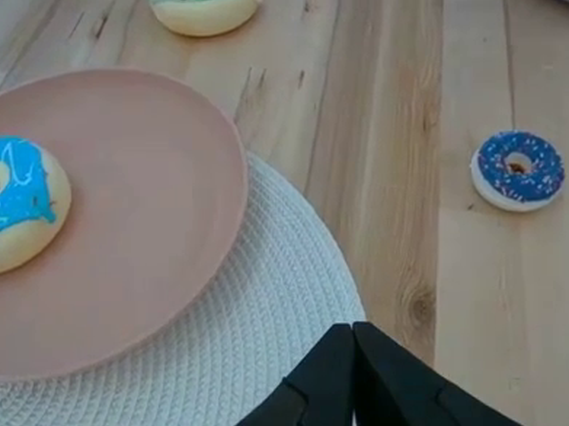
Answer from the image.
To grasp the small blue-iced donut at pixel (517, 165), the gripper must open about 4.8 centimetres.
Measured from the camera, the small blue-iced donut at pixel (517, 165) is 25.7 centimetres away.
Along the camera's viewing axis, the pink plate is 22.7 centimetres out.
